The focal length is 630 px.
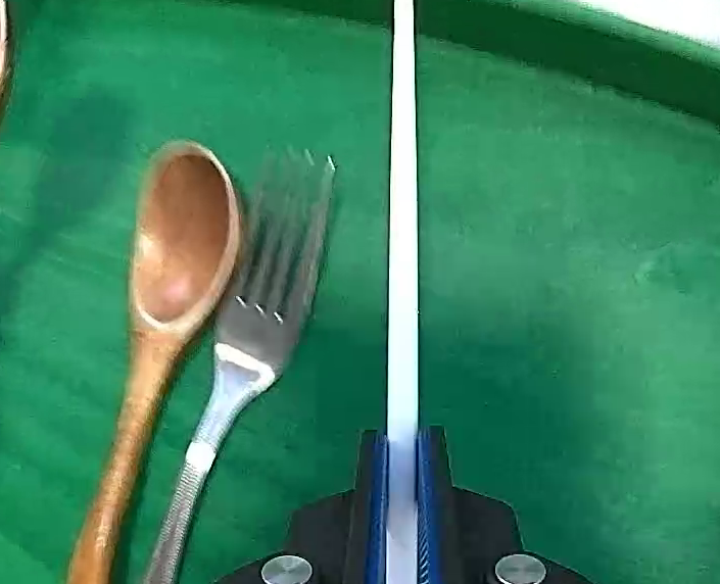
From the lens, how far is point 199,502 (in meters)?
0.17

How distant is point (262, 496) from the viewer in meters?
0.17

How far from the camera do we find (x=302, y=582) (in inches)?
3.05

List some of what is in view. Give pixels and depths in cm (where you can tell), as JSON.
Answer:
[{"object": "metal fork", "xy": [276, 260], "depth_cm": 18.1}, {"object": "lighter wooden spoon", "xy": [184, 250], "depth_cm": 18.0}, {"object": "thin white chopstick", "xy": [403, 199]}, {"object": "tray", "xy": [654, 281], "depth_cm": 16.1}]

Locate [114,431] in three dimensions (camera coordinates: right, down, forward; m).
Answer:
(-0.077, 0.043, 0.183)

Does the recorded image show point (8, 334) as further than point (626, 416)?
Yes

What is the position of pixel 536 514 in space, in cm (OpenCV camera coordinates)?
(4.7, 5.9, 15.6)

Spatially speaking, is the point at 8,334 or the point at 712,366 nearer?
the point at 712,366

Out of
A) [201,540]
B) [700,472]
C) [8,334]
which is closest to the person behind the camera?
[700,472]

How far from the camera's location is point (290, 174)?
18.7cm

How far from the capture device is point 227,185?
171 millimetres

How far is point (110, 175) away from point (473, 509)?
16.7 cm

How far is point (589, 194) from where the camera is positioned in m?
0.17

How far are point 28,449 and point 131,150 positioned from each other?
108mm

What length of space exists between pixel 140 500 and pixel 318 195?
108 millimetres

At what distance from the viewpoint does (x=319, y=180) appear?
0.18 metres

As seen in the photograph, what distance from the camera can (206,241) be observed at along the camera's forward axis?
176 mm

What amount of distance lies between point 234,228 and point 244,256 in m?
0.01
